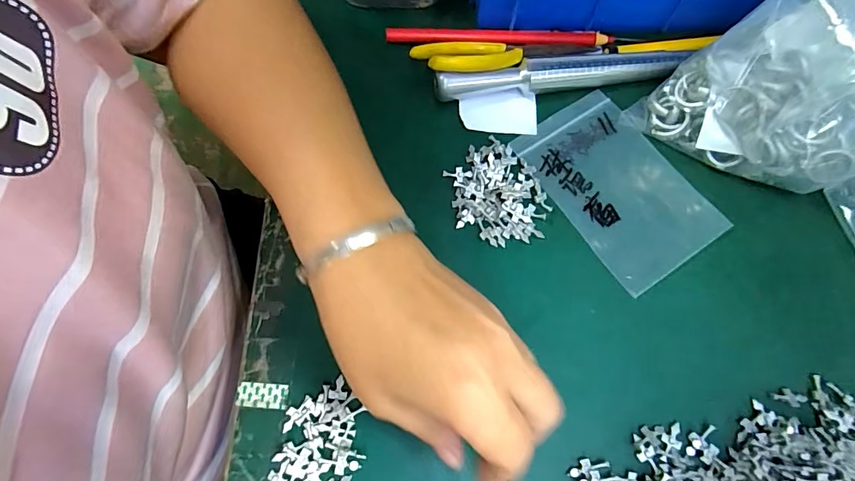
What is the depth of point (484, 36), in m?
0.302
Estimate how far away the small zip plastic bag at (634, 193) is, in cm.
27.6
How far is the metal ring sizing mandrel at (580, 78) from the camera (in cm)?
28.9
